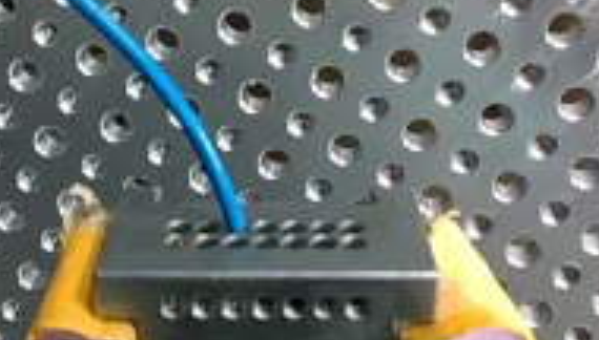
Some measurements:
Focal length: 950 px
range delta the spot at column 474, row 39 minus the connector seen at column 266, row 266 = 0.132 metres
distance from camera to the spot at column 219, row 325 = 0.113 metres
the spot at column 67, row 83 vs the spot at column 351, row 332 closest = the spot at column 351, row 332
